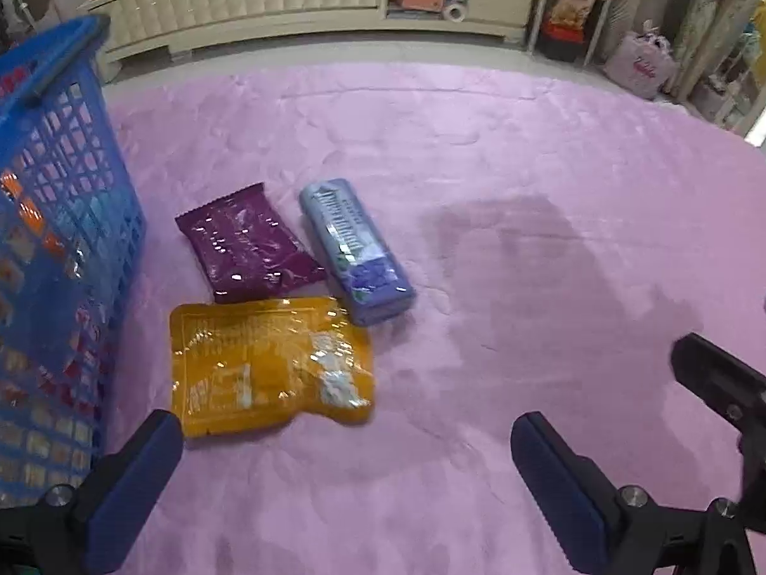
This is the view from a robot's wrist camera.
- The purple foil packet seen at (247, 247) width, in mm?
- The width of the purple foil packet seen at (247, 247) is 48 mm.
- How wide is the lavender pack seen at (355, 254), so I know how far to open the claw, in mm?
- The lavender pack seen at (355, 254) measures 29 mm across.
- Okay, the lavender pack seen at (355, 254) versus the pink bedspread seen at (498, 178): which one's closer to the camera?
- Looking at the lavender pack seen at (355, 254) and the pink bedspread seen at (498, 178), the camera sits closer to the lavender pack.
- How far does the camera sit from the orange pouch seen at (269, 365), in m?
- From the viewpoint of this photo, the orange pouch seen at (269, 365) is 0.156 m away.
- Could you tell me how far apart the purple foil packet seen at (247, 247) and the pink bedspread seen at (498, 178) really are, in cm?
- The purple foil packet seen at (247, 247) and the pink bedspread seen at (498, 178) are 15.8 cm apart.
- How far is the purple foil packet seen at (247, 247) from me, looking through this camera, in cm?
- The camera is separated from the purple foil packet seen at (247, 247) by 18.6 cm.
